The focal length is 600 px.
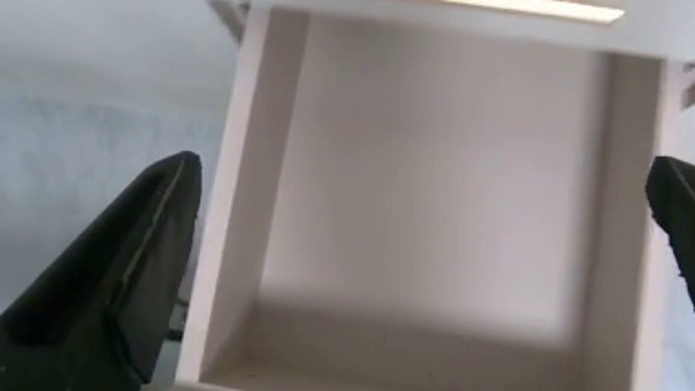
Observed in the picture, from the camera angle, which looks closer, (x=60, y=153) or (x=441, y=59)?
(x=441, y=59)

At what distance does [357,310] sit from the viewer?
0.603 m

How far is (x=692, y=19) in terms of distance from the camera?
0.325 meters

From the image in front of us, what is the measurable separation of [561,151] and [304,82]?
10.58 inches

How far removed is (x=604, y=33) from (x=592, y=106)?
8.76 inches

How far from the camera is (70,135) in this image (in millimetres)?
1037

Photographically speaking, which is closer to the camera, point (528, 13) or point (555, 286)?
point (528, 13)

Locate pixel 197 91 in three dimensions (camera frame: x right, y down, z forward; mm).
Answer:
(-162, -113, 656)

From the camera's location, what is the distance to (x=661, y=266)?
428 mm

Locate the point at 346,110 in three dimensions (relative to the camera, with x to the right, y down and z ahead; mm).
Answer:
(0, -88, 612)

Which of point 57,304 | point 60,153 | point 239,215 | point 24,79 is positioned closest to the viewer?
point 57,304

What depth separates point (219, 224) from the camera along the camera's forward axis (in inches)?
19.16

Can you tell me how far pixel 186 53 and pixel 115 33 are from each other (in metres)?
0.059

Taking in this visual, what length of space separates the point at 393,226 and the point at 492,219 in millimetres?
101

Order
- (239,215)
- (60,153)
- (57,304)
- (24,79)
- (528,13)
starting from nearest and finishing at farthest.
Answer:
(57,304) < (528,13) < (239,215) < (24,79) < (60,153)

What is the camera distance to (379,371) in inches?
23.16

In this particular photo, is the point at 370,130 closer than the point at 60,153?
Yes

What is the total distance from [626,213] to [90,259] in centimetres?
47.8

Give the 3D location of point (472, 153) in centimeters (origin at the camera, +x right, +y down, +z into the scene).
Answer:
(12.7, -4.2, 59.6)

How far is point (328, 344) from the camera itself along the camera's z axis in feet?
1.959

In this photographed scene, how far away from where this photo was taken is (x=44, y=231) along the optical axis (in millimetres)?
1045

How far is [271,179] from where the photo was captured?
585 millimetres

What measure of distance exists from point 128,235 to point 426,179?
0.523 metres
